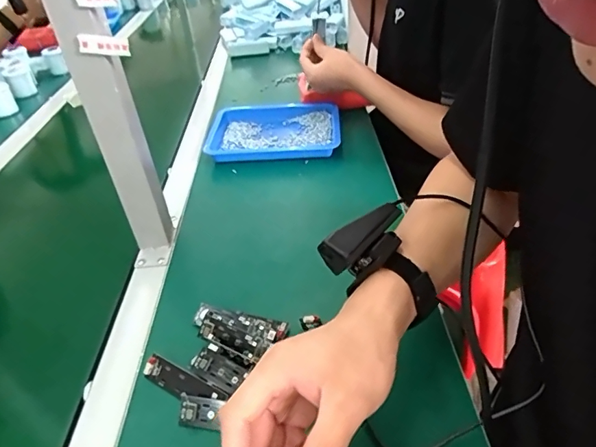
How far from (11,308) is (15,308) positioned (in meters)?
0.015

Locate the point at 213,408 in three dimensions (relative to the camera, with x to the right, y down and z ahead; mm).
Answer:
(-70, 155, 382)

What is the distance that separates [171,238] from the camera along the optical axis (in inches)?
22.99

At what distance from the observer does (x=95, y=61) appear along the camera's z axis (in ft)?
1.430

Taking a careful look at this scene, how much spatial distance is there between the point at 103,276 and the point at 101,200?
29.1 cm

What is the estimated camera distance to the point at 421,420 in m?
0.364

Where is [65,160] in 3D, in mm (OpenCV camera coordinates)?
(-785, -212, 1554)

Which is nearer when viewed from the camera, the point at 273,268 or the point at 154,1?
the point at 273,268

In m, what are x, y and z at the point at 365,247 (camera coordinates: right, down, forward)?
(0.051, 0.018, 0.342)

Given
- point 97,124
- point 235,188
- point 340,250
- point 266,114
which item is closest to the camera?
point 340,250

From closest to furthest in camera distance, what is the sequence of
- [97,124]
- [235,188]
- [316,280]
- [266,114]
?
1. [97,124]
2. [316,280]
3. [235,188]
4. [266,114]

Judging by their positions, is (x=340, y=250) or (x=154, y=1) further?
(x=154, y=1)

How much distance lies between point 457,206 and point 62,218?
4.978 feet

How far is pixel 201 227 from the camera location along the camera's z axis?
59.4cm

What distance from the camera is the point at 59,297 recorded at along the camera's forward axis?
1.582 meters

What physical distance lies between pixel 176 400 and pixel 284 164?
40.8cm

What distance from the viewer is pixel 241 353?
0.417 meters

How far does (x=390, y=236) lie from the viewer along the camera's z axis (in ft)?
1.163

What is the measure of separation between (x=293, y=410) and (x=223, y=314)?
0.585 ft

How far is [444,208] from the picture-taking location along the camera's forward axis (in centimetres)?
40.4

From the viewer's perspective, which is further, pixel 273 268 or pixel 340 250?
pixel 273 268

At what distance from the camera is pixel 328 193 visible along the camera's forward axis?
650mm

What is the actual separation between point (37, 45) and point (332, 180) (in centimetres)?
112.4
